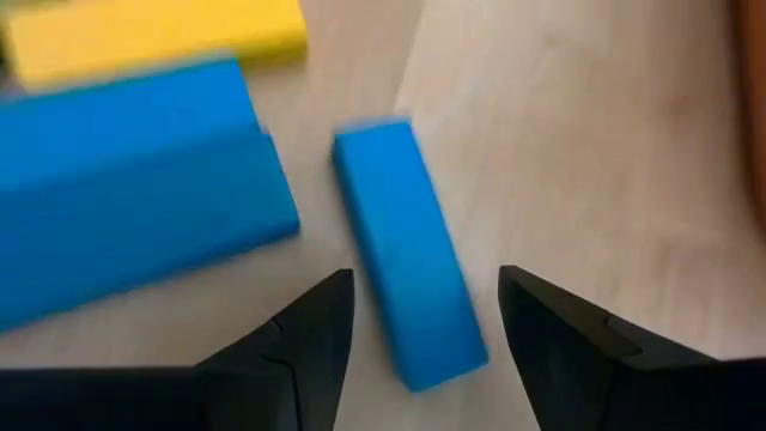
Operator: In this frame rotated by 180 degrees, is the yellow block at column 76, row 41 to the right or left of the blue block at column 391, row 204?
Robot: Right
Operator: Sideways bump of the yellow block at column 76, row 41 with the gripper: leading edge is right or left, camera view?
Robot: Left
